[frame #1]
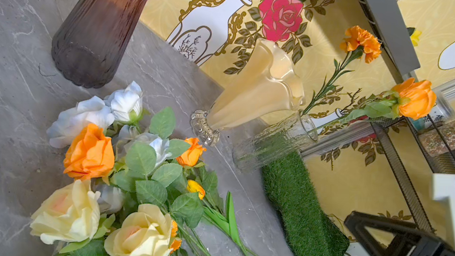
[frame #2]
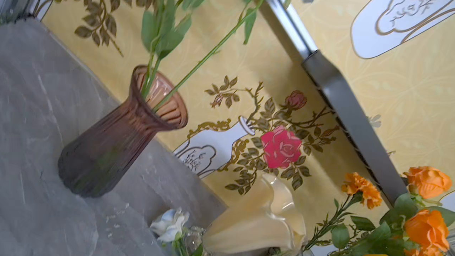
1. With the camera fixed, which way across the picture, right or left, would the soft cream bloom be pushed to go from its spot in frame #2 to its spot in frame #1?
Left.
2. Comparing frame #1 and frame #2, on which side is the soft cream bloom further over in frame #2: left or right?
Right.
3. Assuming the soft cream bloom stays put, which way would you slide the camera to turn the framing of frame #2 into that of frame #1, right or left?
Right.
